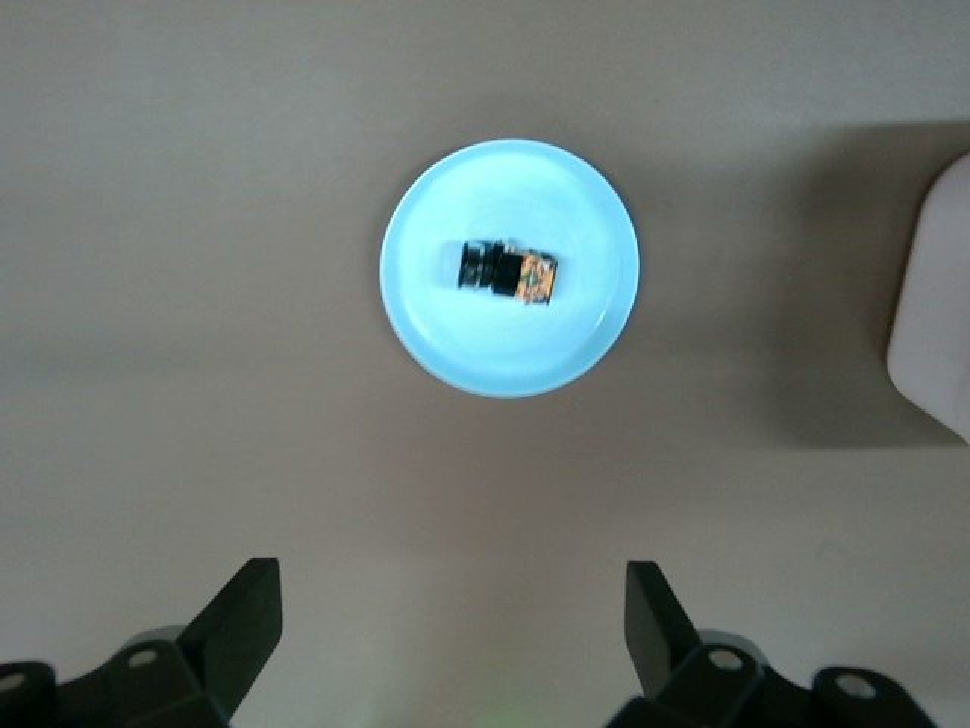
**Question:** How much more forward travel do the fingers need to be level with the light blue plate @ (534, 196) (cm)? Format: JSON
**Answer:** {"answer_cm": 26.7}

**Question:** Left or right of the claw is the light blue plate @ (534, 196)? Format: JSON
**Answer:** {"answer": "right"}

